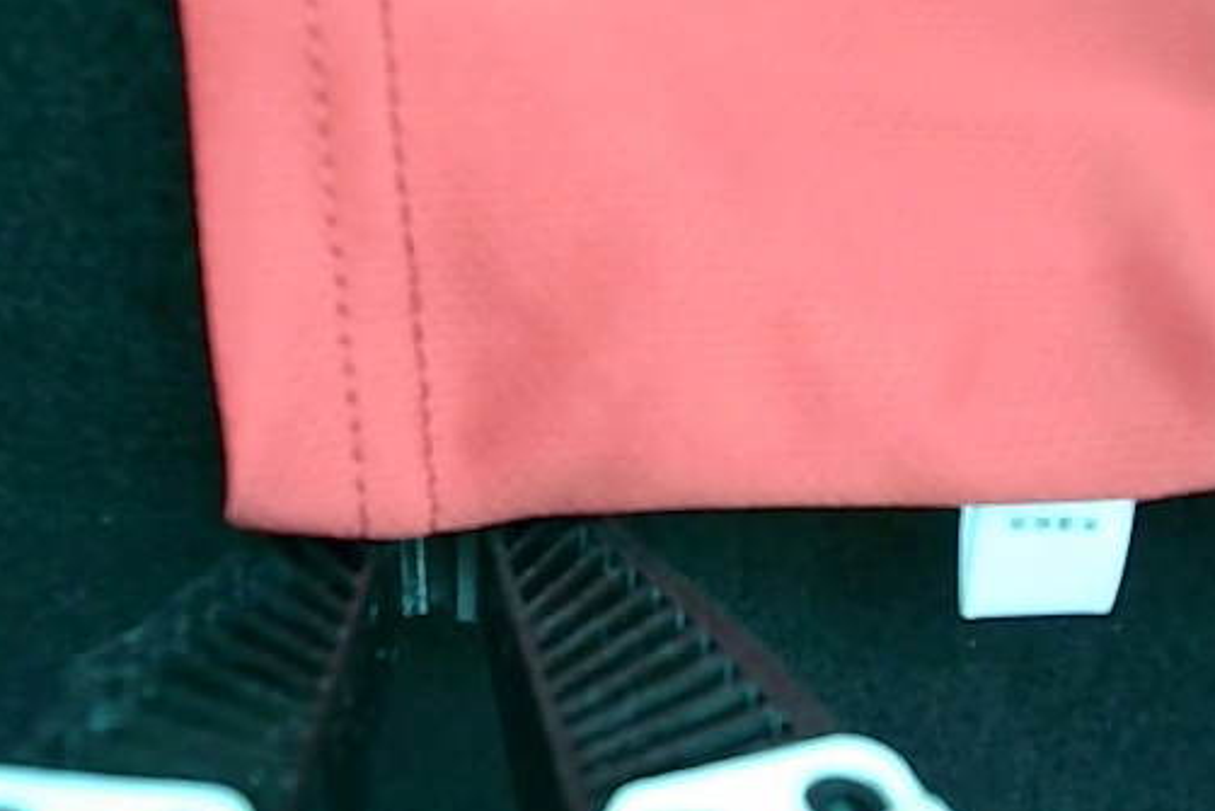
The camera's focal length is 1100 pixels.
Side to side, the width of the small white tag is about 17 mm.
